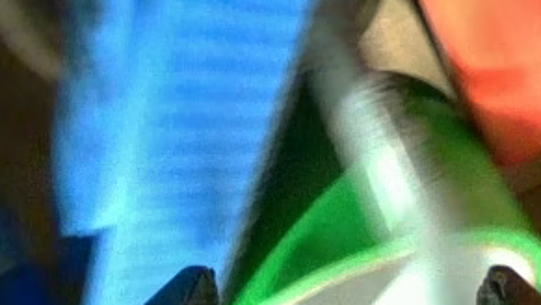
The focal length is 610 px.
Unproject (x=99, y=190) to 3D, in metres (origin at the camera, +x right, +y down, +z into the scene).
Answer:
(-0.027, 0.006, 0.104)

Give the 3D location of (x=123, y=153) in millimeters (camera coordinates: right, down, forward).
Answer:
(-22, 0, 95)

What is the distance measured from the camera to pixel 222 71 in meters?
0.09

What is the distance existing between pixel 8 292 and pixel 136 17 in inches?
3.13

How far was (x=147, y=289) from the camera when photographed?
0.362 feet

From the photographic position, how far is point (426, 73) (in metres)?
0.17

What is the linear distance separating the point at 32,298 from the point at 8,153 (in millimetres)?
50

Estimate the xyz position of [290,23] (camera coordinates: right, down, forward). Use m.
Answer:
(0.003, -0.019, 0.087)

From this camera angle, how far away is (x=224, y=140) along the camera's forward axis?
0.315 feet

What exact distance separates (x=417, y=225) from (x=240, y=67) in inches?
2.08

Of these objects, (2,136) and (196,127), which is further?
(2,136)

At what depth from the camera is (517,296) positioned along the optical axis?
0.260 ft

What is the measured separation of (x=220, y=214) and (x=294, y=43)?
0.107 ft

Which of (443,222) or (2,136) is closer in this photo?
(443,222)

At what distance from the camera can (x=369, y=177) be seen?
0.12 meters

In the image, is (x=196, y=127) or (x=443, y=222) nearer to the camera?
(x=196, y=127)

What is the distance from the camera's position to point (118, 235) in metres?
0.10

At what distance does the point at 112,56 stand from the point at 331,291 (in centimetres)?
6.5

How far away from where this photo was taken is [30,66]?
0.17m

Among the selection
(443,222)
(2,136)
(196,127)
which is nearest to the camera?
(196,127)

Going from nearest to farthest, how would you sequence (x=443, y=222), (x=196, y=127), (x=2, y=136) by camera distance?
(x=196, y=127)
(x=443, y=222)
(x=2, y=136)

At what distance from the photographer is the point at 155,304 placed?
0.274 ft
